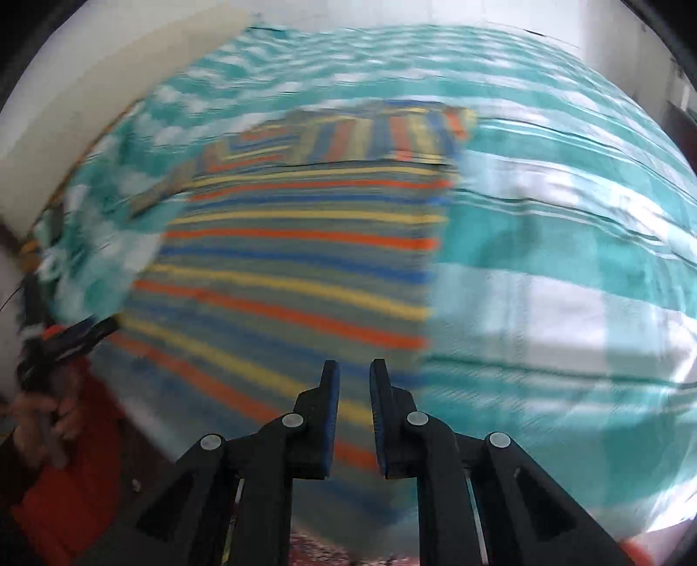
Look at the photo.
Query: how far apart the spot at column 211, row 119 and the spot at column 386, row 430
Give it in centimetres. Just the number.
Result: 75.5
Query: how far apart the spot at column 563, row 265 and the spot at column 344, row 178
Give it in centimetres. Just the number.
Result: 22.4
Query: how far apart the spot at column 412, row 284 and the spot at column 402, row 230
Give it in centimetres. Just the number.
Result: 5.1
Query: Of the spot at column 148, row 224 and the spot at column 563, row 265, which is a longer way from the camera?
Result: spot at column 148, row 224
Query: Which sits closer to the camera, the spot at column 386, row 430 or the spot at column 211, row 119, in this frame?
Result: spot at column 386, row 430
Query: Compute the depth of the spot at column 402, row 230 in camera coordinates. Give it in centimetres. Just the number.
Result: 20.8
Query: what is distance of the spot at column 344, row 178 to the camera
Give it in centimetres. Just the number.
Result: 26.1
